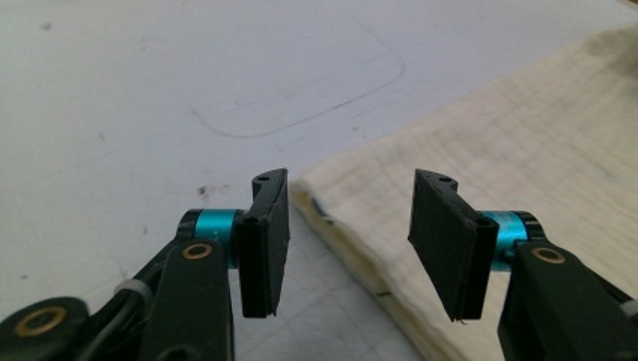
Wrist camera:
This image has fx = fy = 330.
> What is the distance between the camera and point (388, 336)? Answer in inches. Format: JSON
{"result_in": 4.7}
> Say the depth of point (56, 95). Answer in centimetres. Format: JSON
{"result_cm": 16.4}
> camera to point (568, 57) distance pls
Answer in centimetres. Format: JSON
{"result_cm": 26.2}
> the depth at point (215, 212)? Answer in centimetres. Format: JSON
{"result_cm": 8.2}
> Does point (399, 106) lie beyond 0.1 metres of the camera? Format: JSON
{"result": true}
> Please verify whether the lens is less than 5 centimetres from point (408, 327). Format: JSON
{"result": false}
